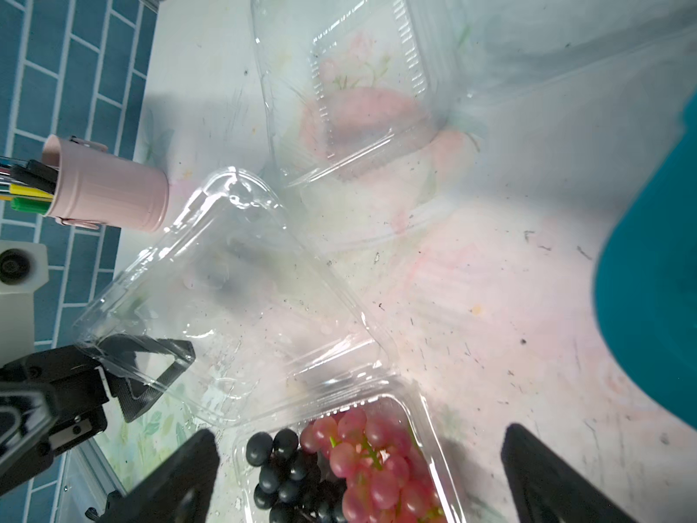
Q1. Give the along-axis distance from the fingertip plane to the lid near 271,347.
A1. about 0.169 m

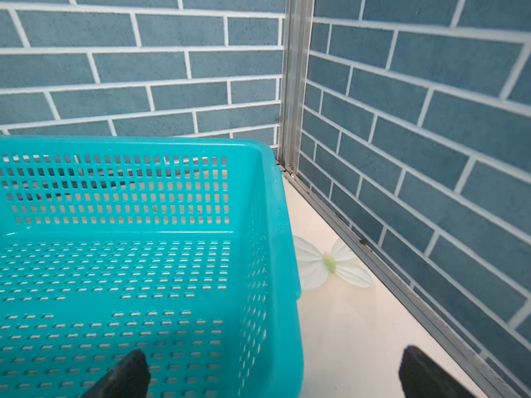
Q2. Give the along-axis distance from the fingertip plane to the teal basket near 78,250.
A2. about 0.184 m

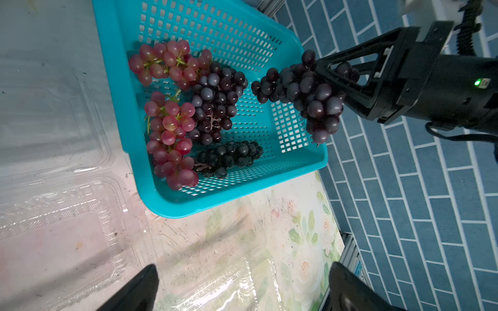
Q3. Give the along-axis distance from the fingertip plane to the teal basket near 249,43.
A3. about 0.325 m

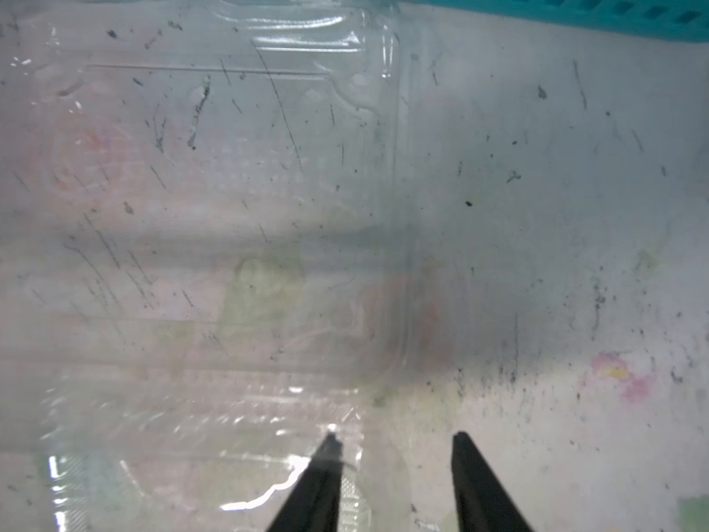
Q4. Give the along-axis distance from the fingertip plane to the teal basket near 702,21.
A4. about 0.069 m

